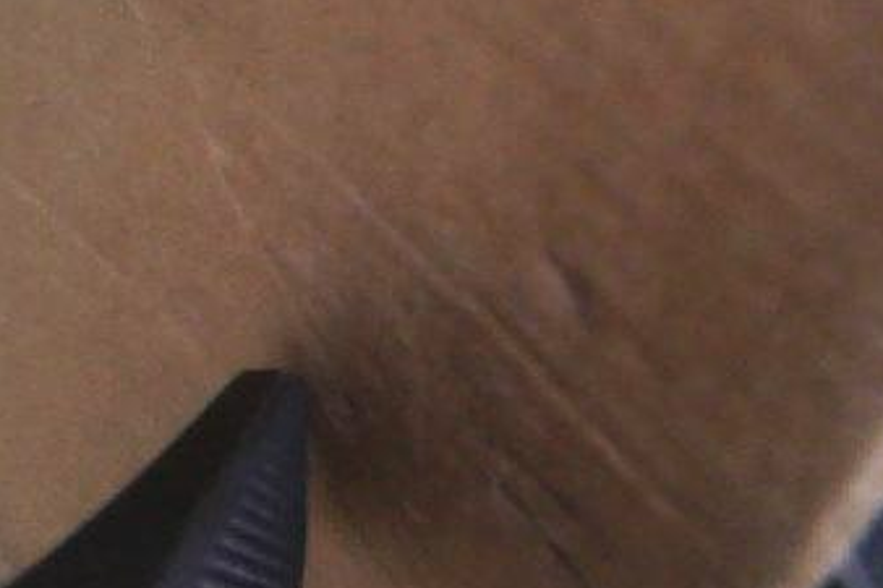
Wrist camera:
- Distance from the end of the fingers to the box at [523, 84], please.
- ~4.7 cm
